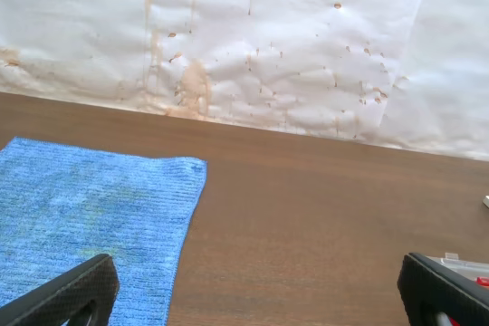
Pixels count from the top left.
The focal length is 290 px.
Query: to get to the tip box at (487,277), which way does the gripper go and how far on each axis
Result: That's 10.2 in to the right, 7.5 in down and 7.3 in forward.
